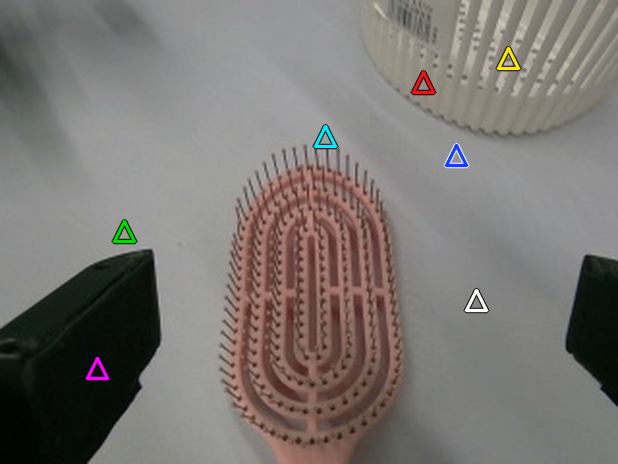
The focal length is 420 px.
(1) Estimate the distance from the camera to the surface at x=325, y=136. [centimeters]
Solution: 23.0 cm
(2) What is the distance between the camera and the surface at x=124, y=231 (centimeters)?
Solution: 21.6 cm
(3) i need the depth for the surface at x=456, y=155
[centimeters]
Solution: 21.5 cm
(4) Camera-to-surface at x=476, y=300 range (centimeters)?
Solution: 18.0 cm
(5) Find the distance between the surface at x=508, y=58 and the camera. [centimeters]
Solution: 17.8 cm
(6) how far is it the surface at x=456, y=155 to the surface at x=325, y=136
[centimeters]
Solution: 7.0 cm
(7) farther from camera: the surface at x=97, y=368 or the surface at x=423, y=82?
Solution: the surface at x=423, y=82
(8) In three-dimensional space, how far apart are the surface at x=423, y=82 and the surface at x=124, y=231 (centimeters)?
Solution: 17.0 cm
